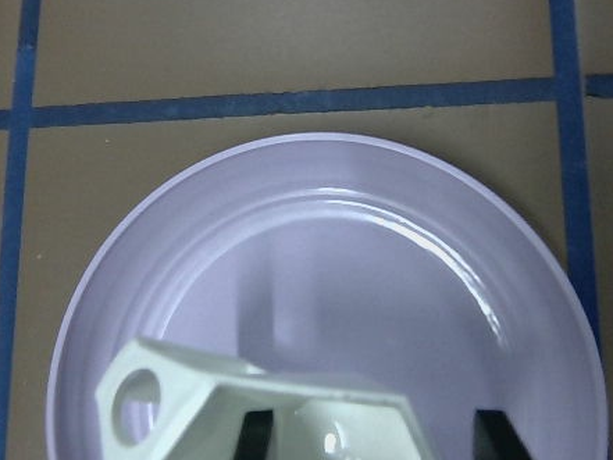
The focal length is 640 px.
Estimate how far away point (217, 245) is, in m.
0.257
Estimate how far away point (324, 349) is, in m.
0.248
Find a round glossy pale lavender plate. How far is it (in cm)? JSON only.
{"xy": [320, 252], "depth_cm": 25.3}
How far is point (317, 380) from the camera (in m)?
0.243
